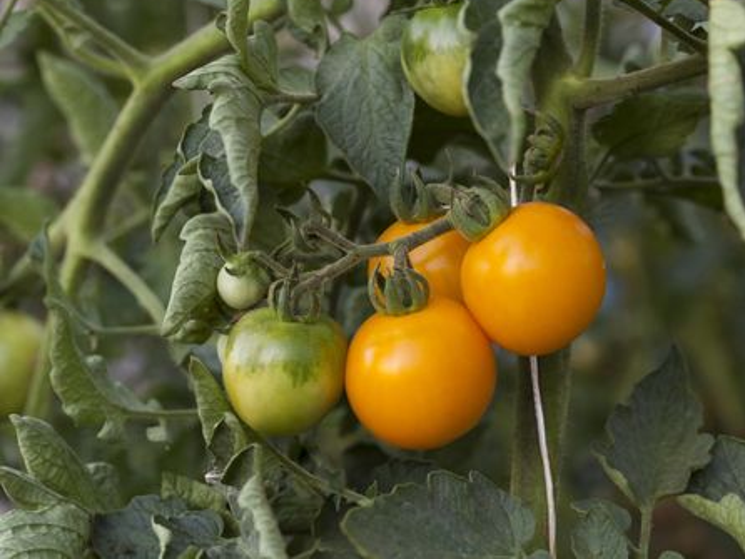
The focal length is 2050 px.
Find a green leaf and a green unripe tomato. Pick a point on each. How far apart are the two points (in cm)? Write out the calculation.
Green leaf: at (234, 132), depth ≈ 58.5 cm
Green unripe tomato: at (283, 371), depth ≈ 60.2 cm
Gap across the image ≈ 7.0 cm
Depth gap = 60.2 - 58.5 = 1.7 cm
Total distance = √(gap across the image² + depth gap²) = √(7.0² + 1.7²) = 7.2 cm
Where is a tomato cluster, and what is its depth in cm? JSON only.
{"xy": [435, 336], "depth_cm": 59.5}
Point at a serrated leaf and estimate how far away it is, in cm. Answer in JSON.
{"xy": [368, 102], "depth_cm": 63.3}
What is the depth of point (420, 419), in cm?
59.9
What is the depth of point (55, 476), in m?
0.627
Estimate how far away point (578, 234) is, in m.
0.596
